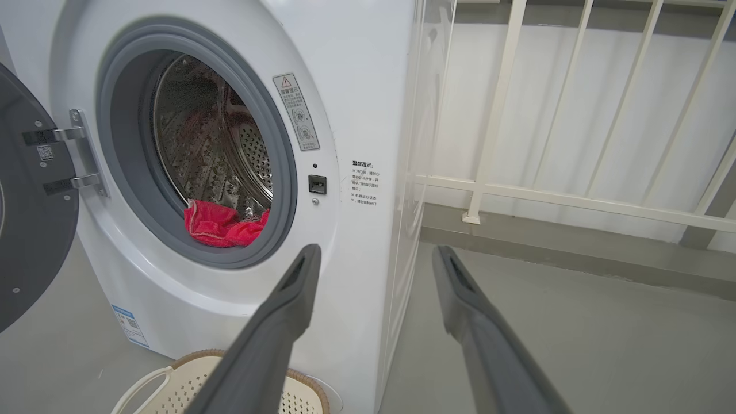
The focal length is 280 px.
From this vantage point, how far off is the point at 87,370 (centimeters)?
59.1 centimeters

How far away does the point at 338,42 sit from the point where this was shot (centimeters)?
24.8 centimeters

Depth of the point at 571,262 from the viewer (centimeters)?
103.8 centimeters

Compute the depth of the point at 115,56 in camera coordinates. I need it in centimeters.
34.3 centimeters

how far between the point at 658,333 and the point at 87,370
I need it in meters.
1.471 meters

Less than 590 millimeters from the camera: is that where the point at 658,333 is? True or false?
false

